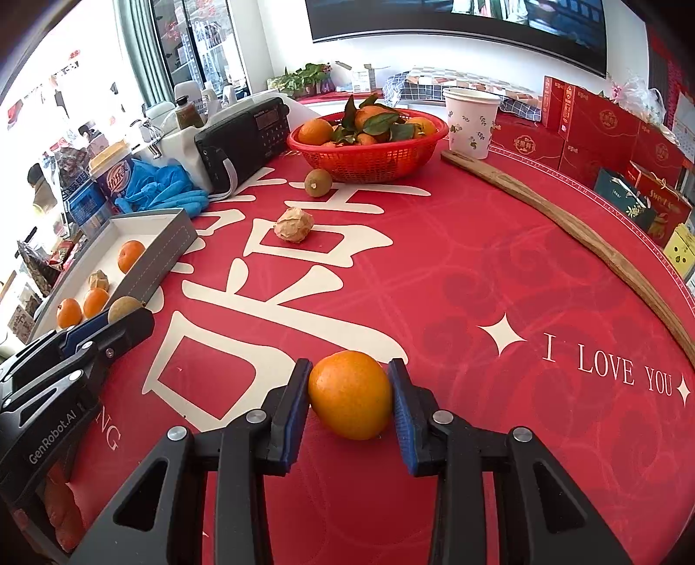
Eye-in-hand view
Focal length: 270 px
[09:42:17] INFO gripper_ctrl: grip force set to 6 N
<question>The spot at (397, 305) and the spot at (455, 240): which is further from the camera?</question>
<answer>spot at (455, 240)</answer>
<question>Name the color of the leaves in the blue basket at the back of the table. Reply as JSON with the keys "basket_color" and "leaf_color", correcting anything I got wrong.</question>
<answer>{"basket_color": "red, not blue", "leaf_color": "green"}</answer>
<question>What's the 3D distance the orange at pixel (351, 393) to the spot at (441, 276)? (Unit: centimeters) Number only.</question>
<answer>10.2</answer>
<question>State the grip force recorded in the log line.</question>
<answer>The log records a grip force of 6 N.</answer>
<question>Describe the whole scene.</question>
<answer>A black two-jaw gripper holds an orange fruit above a red table covering printed with large pale characters and English words. Further back are a basket of fruit, a patterned paper cup, a long wooden stick and red boxes, with a screen on the wall behind. On the left, a second black robot arm reaches in near a grey-sided tray, and there is assorted clutter beyond it.</answer>
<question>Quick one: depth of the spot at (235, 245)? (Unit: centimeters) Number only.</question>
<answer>21.4</answer>
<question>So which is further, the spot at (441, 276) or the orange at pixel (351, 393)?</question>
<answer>spot at (441, 276)</answer>
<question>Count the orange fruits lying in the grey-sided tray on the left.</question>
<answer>Three</answer>
